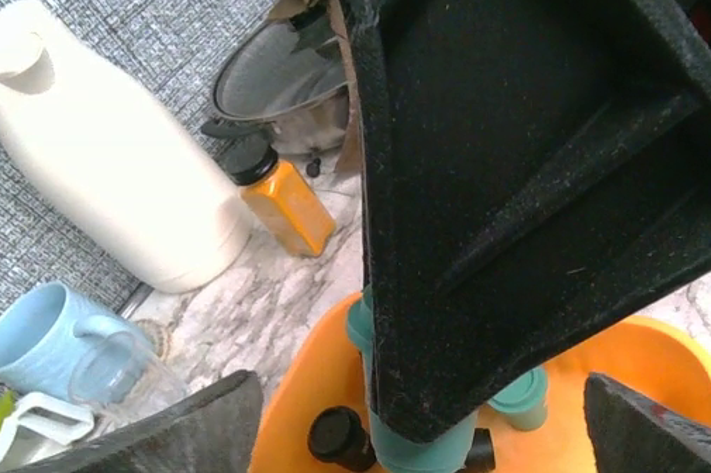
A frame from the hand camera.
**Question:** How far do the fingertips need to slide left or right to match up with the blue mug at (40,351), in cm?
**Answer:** 29.6 cm left

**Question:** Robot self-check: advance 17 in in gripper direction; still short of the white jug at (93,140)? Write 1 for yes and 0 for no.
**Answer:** 0

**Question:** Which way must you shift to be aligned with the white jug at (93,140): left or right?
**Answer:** Left

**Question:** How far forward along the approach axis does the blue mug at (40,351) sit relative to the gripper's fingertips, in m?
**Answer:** ~0.171 m

